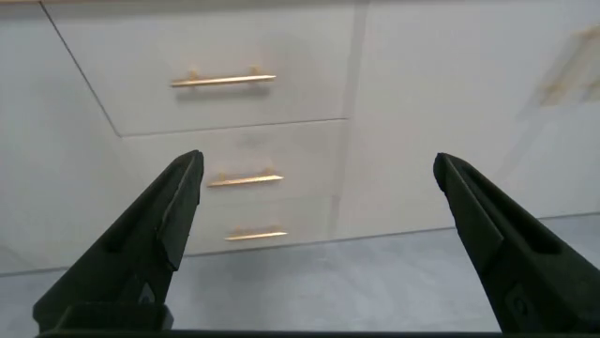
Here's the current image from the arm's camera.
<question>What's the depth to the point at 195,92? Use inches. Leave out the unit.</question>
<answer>19.6</answer>
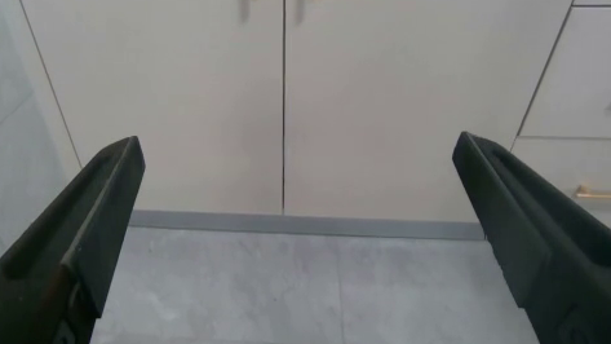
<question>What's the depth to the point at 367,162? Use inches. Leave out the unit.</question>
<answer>32.2</answer>
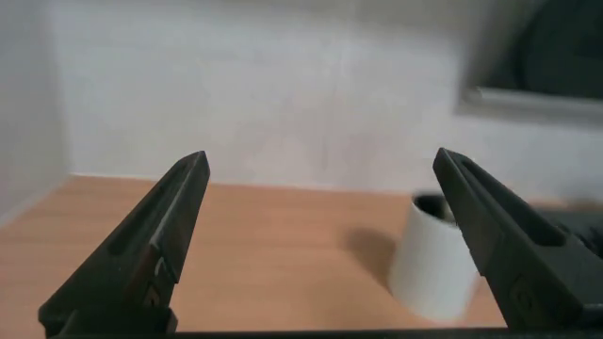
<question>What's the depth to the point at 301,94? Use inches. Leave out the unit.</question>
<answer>36.7</answer>
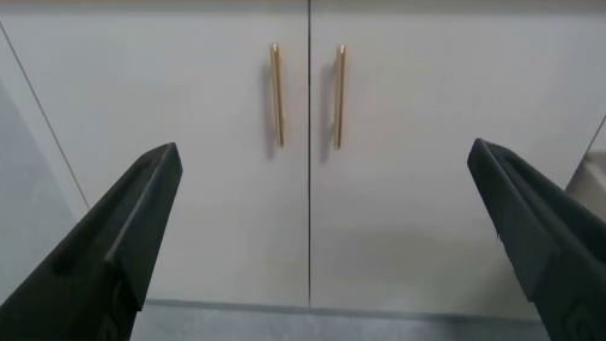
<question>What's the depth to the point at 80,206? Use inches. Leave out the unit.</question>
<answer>27.7</answer>
